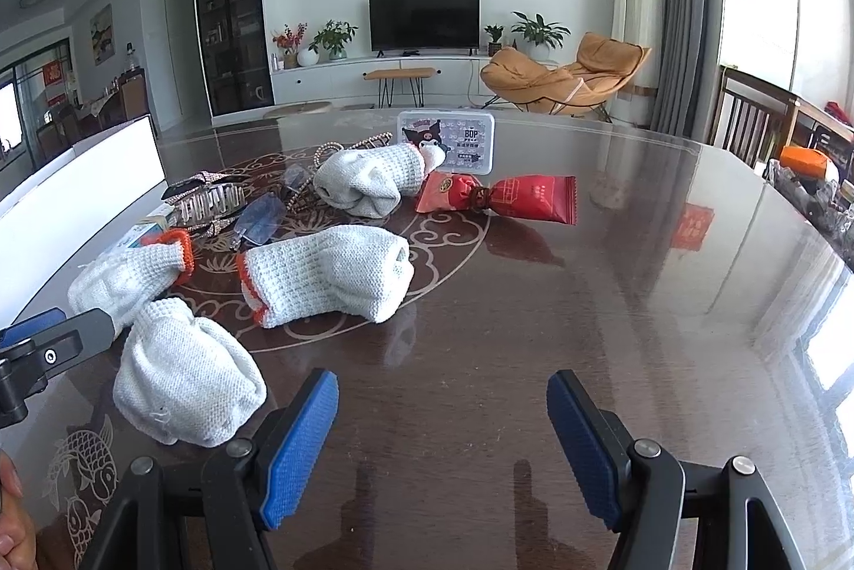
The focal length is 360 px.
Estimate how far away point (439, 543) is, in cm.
11.0
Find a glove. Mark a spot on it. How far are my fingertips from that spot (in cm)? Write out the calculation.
Where the fingertips would meet: at (442, 381), depth ≈ 12.9 cm
Glove: at (356, 270), depth ≈ 17.5 cm
Forward = object depth − fingertip depth = 17.5 − 12.9 = 4.6 cm
Right of the fingertips ≈ -4.2 cm
Down from the fingertips ≈ -4.2 cm
Distance = √(forward² + right² + down²) = √(4.6² + (-4.2)² + (-4.2)²) = 7.5 cm
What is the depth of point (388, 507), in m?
0.12
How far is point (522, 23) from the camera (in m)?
2.34
